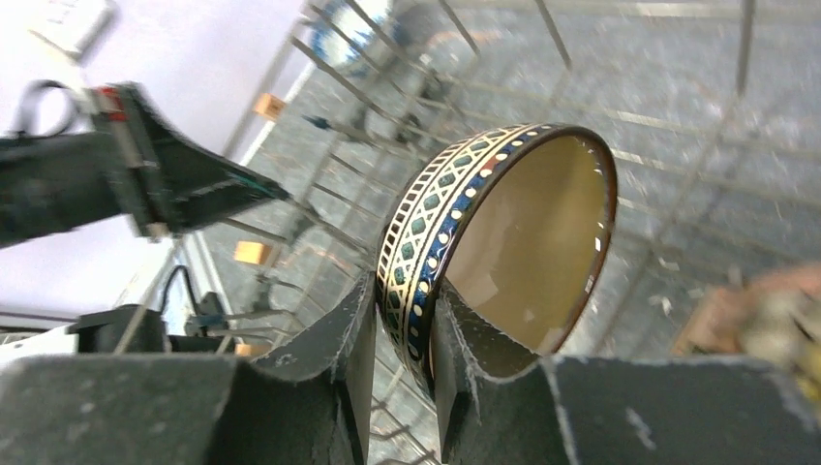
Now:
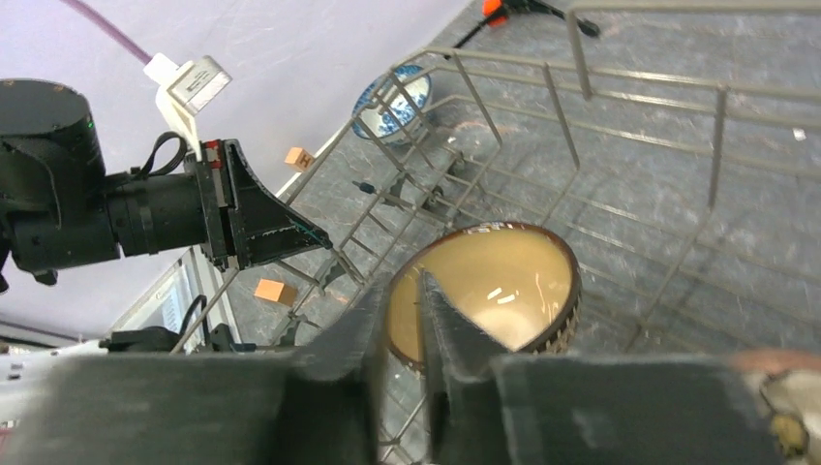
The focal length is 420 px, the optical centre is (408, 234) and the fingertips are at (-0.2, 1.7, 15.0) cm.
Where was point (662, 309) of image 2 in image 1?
[680, 228]
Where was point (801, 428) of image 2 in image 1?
out of view
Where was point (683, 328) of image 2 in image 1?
[706, 249]
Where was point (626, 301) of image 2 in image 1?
[636, 224]
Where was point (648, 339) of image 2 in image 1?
[663, 266]
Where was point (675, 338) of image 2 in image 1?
[696, 261]
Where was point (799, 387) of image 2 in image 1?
out of view
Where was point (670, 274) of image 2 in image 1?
[689, 185]
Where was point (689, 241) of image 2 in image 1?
[713, 141]
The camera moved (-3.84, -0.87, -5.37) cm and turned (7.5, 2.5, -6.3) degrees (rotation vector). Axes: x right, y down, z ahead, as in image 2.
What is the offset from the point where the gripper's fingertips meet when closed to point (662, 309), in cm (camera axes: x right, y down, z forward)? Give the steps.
In image 1: (680, 228)
Lens distortion: small
Without the rotation = (680, 228) rotated by (-7.5, -2.5, 6.3) degrees = (654, 311)
Parallax in x = 654 - 662 = -8 px, too small to triangulate
Estimated depth ≈ 32.4 cm
Right of the camera ≈ 19.8 cm
Down from the camera ≈ 5.9 cm
Offset = (right, down, depth) - fingertips = (19.8, 5.9, 32.4) - (-0.2, 1.7, 15.0) = (20.0, 4.2, 17.4) cm
Is that point where the fingertips would close? no
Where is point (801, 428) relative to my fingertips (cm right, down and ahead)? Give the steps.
In image 1: out of view, so can't triangulate
Estimated depth ≈ 15.5 cm
Right of the camera = (x - centre x) * depth / focal length = (801 - 408) * 15.5 / 420 = 14.5 cm
Down from the camera = (y - centre y) * depth / focal length = (428 - 234) * 15.5 / 420 = 7.2 cm
Offset = (right, down, depth) - fingertips = (14.5, 7.2, 15.5) - (-0.2, 1.7, 15.0) = (14.7, 5.5, 0.5) cm
Is that point where the fingertips would close? no
